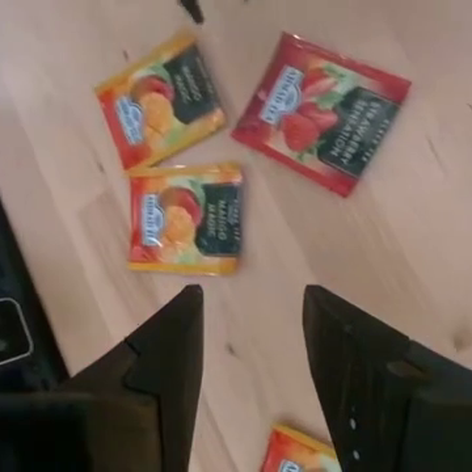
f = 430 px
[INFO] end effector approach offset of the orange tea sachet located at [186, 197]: 6.0 inches
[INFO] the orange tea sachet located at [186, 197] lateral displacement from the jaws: 1.3 inches to the left
